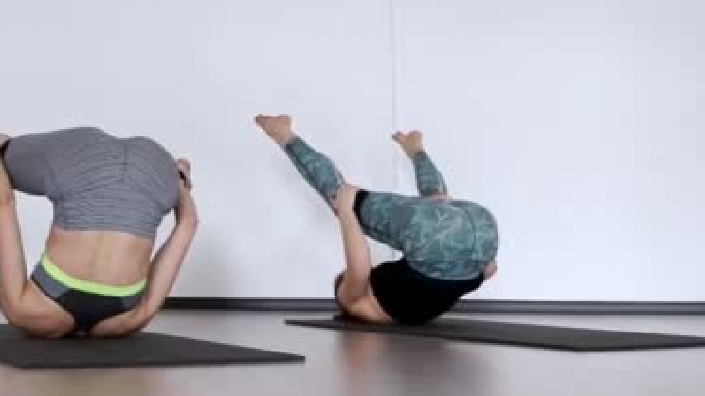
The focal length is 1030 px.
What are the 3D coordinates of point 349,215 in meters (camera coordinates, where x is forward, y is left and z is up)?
(3.97, 0.01, -0.07)

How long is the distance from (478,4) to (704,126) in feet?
4.36

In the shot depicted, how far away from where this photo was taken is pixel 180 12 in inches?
215

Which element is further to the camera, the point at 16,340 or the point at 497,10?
the point at 497,10

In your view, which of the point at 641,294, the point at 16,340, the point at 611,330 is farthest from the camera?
the point at 641,294

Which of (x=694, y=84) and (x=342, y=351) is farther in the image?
(x=694, y=84)

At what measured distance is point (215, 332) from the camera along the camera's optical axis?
3704mm

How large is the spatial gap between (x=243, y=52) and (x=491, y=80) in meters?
1.32

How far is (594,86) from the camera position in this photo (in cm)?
538

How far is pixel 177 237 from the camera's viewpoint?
10.3 ft

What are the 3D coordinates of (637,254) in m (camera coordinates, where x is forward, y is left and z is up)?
(5.30, -1.46, -0.29)

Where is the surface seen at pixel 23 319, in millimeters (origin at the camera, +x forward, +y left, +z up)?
(2856, 917, -338)

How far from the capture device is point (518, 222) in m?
5.32

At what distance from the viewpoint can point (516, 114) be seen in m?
5.37

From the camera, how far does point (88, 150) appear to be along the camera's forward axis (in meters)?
2.86

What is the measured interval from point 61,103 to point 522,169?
2450mm

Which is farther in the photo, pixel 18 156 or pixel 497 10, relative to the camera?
pixel 497 10

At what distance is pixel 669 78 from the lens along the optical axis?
538cm

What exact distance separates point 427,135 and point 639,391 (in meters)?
3.28

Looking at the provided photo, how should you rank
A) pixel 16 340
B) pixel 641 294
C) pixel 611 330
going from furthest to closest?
pixel 641 294
pixel 611 330
pixel 16 340

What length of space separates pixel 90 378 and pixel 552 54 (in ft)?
12.3

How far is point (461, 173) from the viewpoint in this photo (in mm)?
5343

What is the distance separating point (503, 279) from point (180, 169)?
8.04 feet
